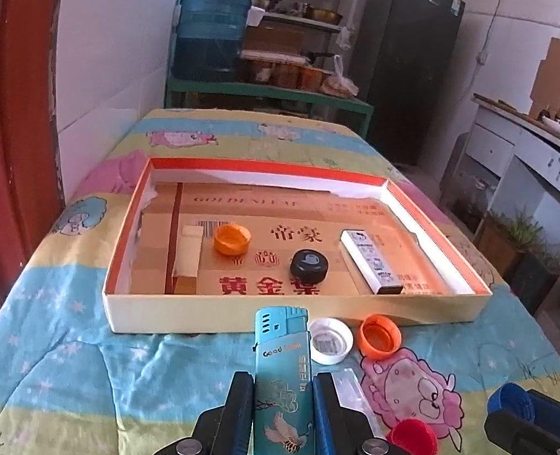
Q1. Please tell me the depth of the blue cap at <509, 399> as seen from the camera. (in meters)
A1. Roughly 0.134 metres.

Q2. What's the additional depth of the quilt at <72, 358> compared with the teal lighter at <284, 413>? (in meters)
A2. The quilt at <72, 358> sits 0.066 metres further back.

Q3. quick check: the point at <91, 329> or the point at <135, 176> closer to cam?
A3. The point at <91, 329>, it seems.

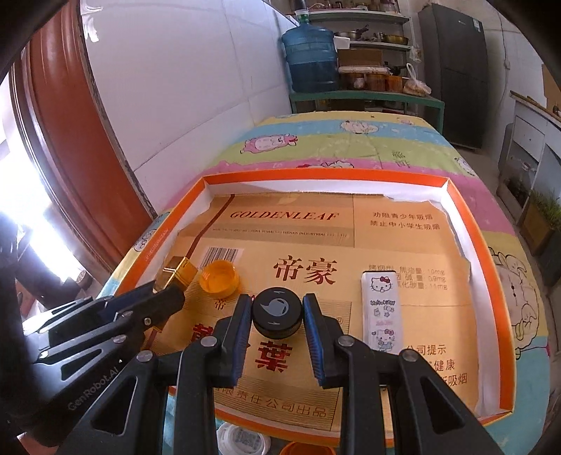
Q4. Please tell me the depth of the black round cap at <276, 312> as seen from the camera. (in meters)
A4. Roughly 0.115 metres.

Q5. What's the additional depth of the point at <276, 342> compared with the point at <229, 358>? (in meters)
A5. The point at <276, 342> sits 0.061 metres further back.

Q6. quick check: the point at <363, 346> or the point at <274, 375> closer to cam?
A6. The point at <363, 346>, it seems.

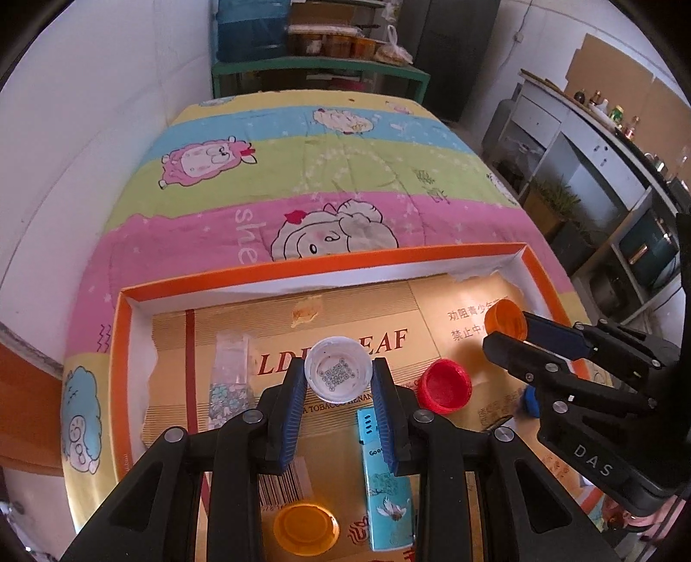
Q7. Please tell me the depth of the red cap at <445, 385> as seen from the camera. (in meters)
A7. Roughly 0.141 metres.

Q8. What's the additional depth of the point at <525, 166> compared with the point at <454, 187>? (in meters)
A8. The point at <525, 166> sits 0.802 metres further back.

Q9. quick check: the long turquoise box at <387, 489> or the point at <154, 324> closer to cam?
A9. The long turquoise box at <387, 489>, it seems.

